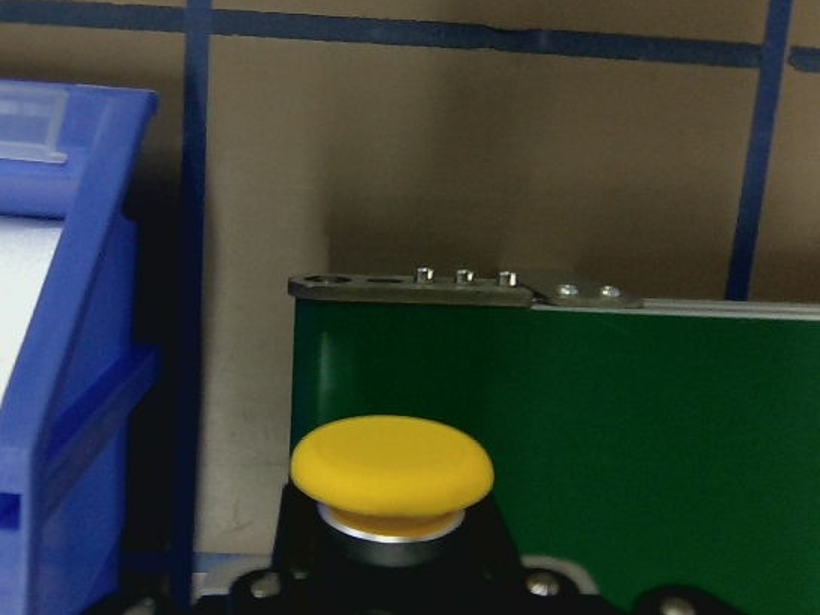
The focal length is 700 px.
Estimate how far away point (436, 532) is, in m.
0.13
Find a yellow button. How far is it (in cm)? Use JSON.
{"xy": [373, 466], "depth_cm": 13.9}
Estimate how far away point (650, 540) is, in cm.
25.2
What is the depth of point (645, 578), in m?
0.25
